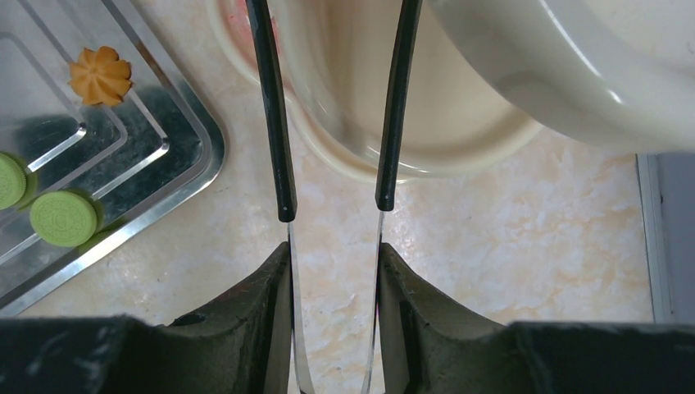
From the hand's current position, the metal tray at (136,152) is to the left.
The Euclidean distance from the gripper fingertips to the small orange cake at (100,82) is 235 mm.
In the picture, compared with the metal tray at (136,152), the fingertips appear lower.
